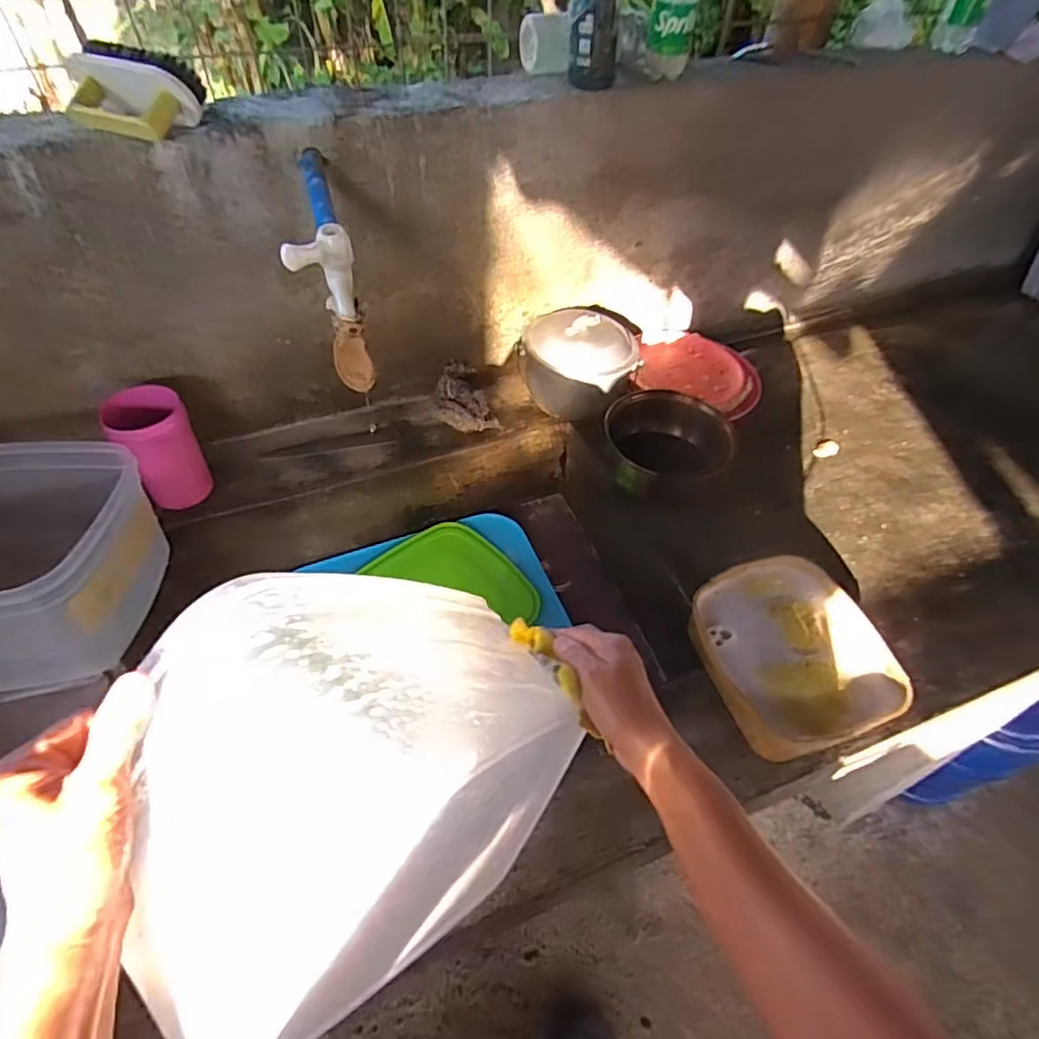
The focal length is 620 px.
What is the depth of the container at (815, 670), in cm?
66.9
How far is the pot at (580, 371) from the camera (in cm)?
91.2
